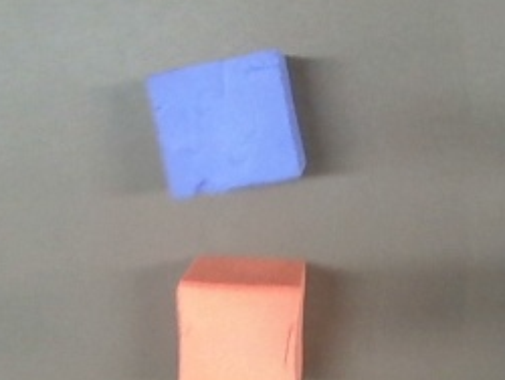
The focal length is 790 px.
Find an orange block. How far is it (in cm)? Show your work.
Pixel: (237, 304)
Opposite edges: (180, 334), (301, 339)
Size in pixels = sqrt((301 - 180)**2 + (339 - 334)**2) = 121 px
Real size ~ 5.8 cm
Distance from the camera = focal length * real size / size in pixels = 790 * 5.8 / 121 = 37.9 cm
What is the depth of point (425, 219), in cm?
41.7
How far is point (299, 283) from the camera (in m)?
0.380
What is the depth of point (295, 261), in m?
0.425
